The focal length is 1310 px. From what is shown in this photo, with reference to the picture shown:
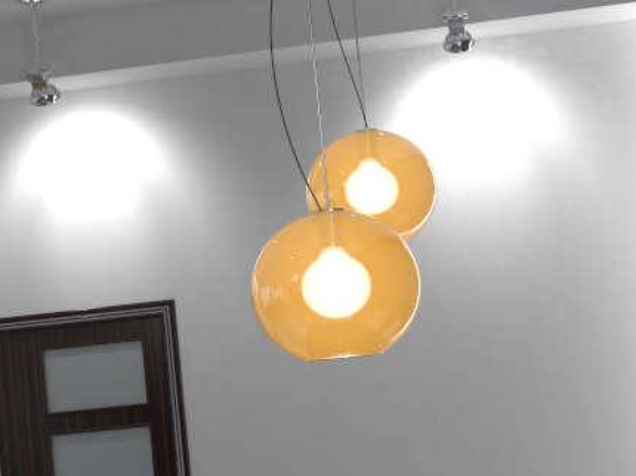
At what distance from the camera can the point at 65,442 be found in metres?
6.89

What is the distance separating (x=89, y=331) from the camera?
6916 millimetres

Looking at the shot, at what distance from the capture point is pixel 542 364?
255 inches

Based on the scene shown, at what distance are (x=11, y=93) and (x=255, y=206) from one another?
140cm

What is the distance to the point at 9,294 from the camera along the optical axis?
22.9ft

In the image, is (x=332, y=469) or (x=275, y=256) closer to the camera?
(x=275, y=256)

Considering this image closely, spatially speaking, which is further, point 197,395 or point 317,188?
point 197,395

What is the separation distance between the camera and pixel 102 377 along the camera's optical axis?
6.89m

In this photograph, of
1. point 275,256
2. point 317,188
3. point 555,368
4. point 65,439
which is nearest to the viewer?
point 275,256

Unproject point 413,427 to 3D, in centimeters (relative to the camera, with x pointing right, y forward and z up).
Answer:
(48, 655, -96)

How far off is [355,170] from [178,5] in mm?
3465

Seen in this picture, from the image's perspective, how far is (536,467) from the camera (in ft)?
21.0

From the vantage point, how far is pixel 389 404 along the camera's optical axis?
658 centimetres

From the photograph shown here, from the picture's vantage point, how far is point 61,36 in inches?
267

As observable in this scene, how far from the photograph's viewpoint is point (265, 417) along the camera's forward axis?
668cm

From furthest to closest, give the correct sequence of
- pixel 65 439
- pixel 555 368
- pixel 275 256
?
pixel 65 439 > pixel 555 368 > pixel 275 256

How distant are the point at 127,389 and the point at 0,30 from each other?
1919mm

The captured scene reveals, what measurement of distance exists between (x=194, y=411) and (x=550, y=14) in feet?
8.74

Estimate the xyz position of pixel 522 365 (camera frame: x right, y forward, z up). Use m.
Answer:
(1.02, 6.49, -0.64)

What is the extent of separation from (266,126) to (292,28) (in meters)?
0.55

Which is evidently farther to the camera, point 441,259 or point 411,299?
point 441,259

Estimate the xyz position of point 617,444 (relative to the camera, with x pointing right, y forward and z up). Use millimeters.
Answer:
(1482, 6360, -1017)

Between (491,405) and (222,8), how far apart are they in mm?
2377
